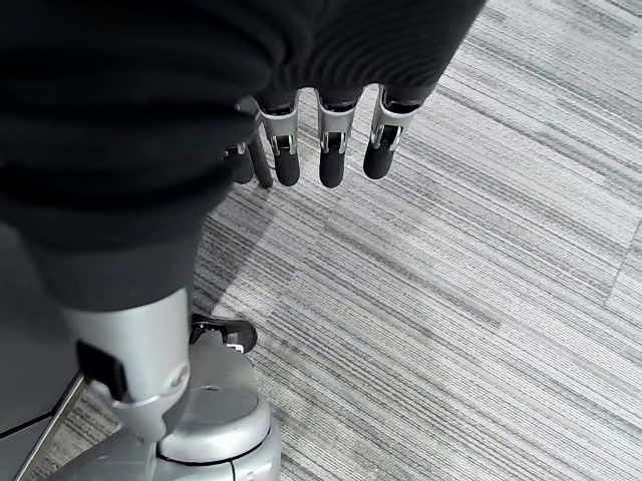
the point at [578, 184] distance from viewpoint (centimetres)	54.2
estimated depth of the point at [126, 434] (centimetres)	17.4
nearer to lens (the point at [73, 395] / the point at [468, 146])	point at [73, 395]
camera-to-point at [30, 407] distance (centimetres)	23.9
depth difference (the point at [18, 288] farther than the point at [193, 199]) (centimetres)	11.6
